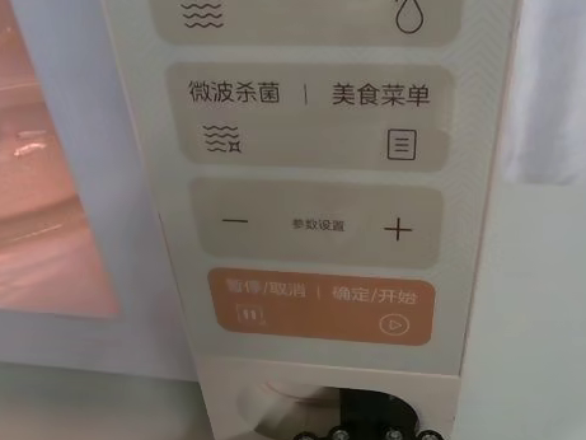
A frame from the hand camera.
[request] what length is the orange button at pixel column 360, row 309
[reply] about 2.3 inches
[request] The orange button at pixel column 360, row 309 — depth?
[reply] about 5.1 inches
